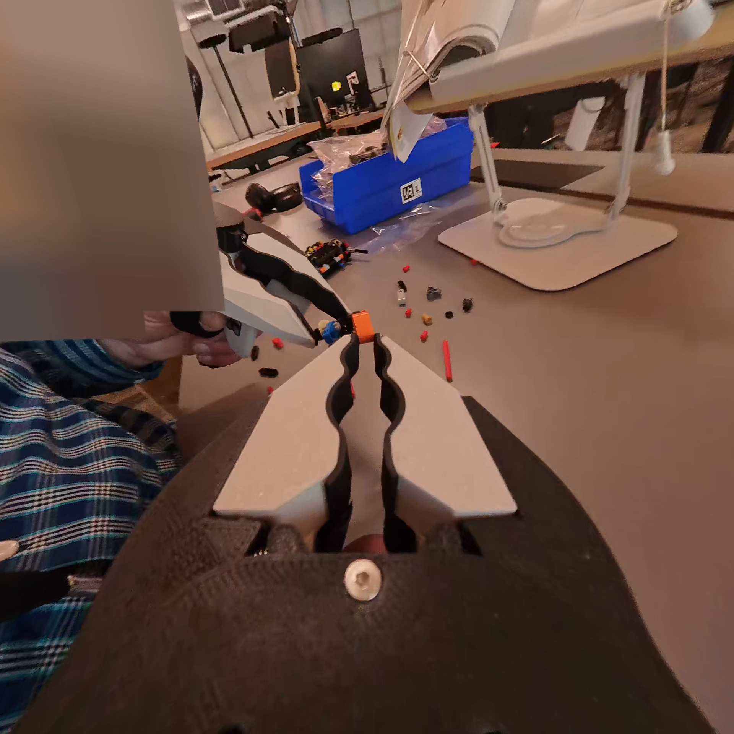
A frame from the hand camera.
Behind the spot at <605, 375>, at a greater camera distance, sits the spot at <447, 289>, by 5in.
From where the picture was taken, the spot at <456, 162> is about 22in away.
From the camera's viewpoint, the closer of the spot at <12, 645> and the spot at <727, 358> is the spot at <12, 645>.
Measured from the camera, the closer of the spot at <88, 414> and the spot at <544, 38> is the spot at <88, 414>.
The distance of the spot at <605, 375> from the spot at <456, 162> is about 20in.
The Euclidean distance from the spot at <88, 414> to the spot at <544, 38> measures 17in.
As the crow flies, the spot at <12, 645> to the spot at <727, 358> is 16in.
